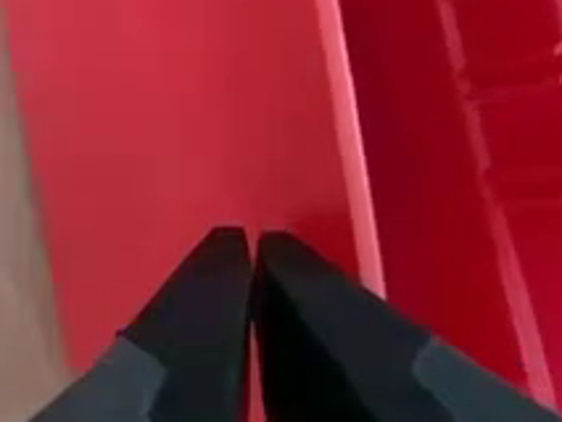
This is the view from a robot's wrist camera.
Query: The spot at column 542, row 72 is how far from the camera, in centimeters? No need to be exact.
Result: 16 cm.
Query: Please determine whether the spot at column 339, row 127 is closer to the camera than the spot at column 170, row 338. (yes/no)
Result: No.
Query: Checking: how far is the spot at column 40, row 391 from my camera right now, in centimeters? No need to be exact.
Result: 18 cm.
Query: Looking at this photo, is the spot at column 257, row 83 farther from the camera than the spot at column 397, row 362? (yes/no)
Result: Yes.
Query: What distance is there between the spot at column 339, row 127 and the spot at column 40, row 391, in centimeters? No need to be exact.
Result: 11 cm.
Query: At what distance from the camera does the spot at column 262, row 75 appear, in centimeters? No need to be exact.
Result: 11 cm.
Query: How far off is the spot at column 170, row 338 from the spot at column 397, row 362, in centimeters? No need to be exact.
Result: 2 cm.
